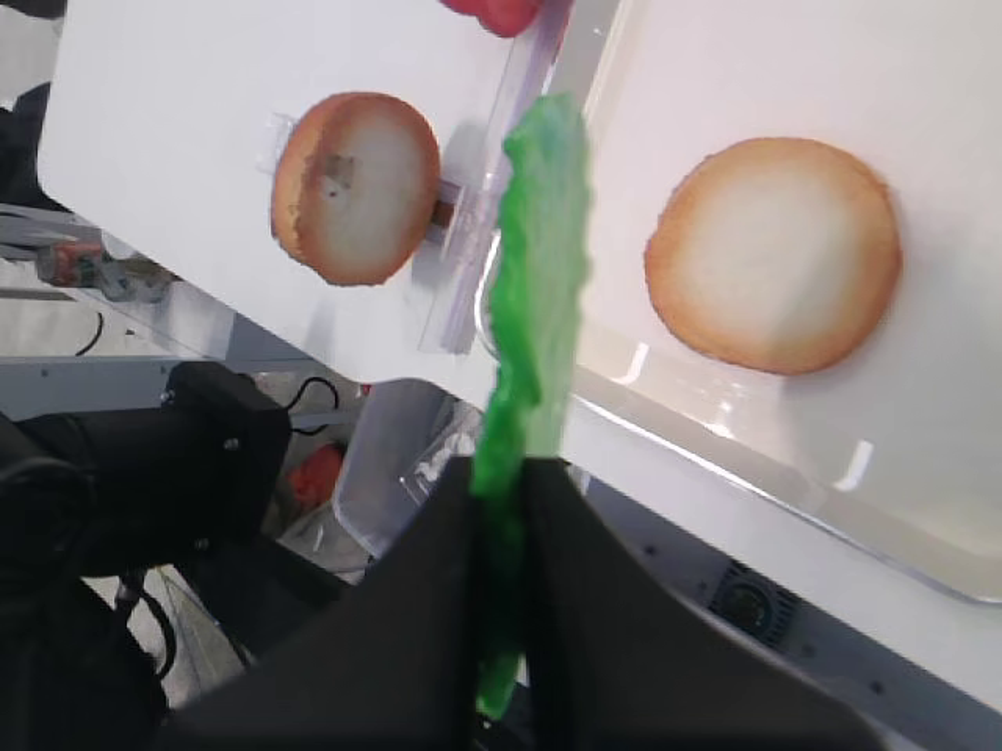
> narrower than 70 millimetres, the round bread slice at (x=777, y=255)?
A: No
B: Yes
A
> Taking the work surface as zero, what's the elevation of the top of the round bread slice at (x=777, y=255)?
20 millimetres
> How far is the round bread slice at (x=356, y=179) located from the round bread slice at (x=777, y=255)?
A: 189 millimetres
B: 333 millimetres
A
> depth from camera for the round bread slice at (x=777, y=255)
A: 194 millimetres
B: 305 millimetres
B
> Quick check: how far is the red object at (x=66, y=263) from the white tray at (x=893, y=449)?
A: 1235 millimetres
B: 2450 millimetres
A
